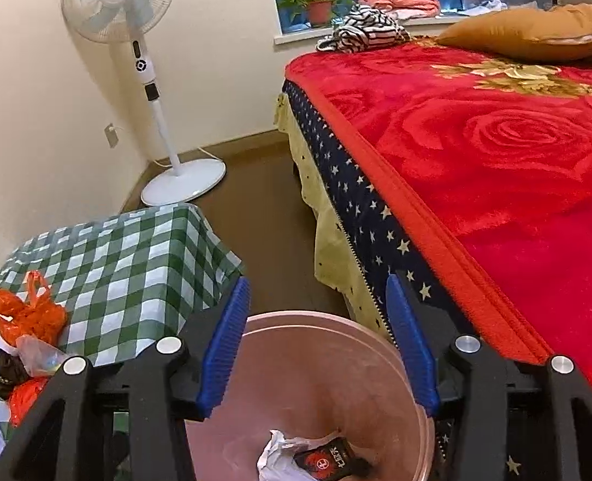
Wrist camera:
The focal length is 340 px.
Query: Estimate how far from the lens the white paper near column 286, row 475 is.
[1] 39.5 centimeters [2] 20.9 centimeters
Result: 1
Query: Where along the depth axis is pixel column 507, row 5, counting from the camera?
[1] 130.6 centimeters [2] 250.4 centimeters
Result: 1
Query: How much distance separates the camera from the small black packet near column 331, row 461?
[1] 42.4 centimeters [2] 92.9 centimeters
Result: 1
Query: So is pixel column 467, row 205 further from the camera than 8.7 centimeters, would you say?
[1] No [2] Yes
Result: 2
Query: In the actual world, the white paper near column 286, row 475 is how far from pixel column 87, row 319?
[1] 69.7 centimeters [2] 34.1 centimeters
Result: 2
